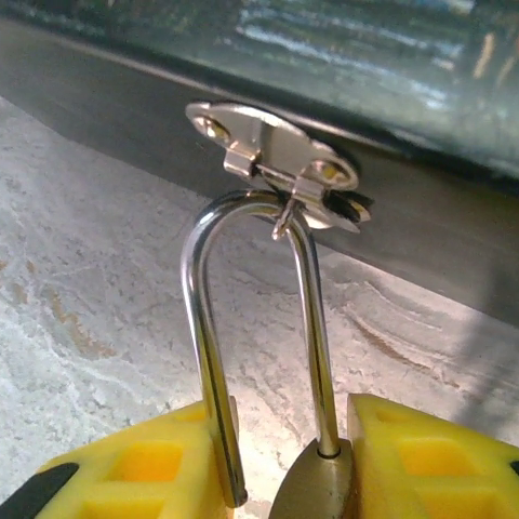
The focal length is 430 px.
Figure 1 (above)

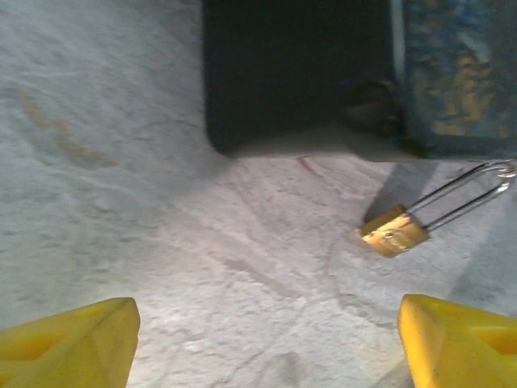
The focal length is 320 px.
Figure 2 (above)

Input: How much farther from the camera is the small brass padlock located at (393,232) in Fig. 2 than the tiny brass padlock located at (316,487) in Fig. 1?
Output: 3.4 inches.
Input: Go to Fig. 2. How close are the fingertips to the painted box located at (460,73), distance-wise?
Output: Roughly 3.0 inches.
